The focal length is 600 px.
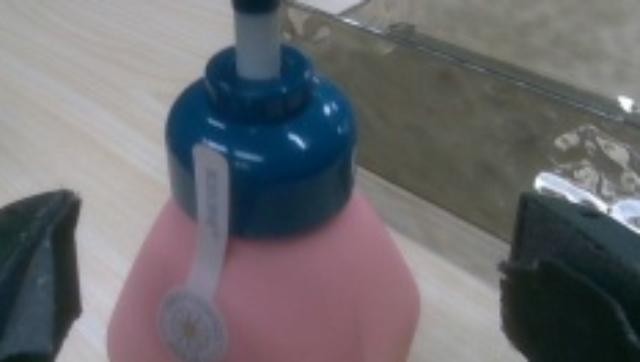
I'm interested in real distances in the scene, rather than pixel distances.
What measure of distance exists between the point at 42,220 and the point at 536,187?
20.5cm

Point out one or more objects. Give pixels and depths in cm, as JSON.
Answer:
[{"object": "bottle", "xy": [267, 349], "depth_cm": 12.1}]

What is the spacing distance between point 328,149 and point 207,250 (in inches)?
1.22

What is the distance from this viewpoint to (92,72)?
0.38 m

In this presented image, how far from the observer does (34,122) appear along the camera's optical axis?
1.090 ft

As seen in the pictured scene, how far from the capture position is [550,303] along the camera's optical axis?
0.09 m

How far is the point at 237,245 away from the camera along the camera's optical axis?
0.12m

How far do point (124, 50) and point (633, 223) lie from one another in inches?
12.46

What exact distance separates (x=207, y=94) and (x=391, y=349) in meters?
0.08

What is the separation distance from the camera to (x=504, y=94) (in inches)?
9.13

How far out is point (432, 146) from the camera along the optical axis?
26.8 centimetres

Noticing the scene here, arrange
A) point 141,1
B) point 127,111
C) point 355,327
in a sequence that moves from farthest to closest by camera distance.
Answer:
1. point 141,1
2. point 127,111
3. point 355,327

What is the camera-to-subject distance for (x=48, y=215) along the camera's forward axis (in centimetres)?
8.3

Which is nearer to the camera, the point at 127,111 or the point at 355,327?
the point at 355,327

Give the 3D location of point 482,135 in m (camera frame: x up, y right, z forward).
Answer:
(0.018, 0.063, 0.248)

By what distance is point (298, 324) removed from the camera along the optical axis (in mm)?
121

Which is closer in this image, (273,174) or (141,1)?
(273,174)

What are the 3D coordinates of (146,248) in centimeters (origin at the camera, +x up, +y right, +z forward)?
(-1.5, -4.0, 13.2)
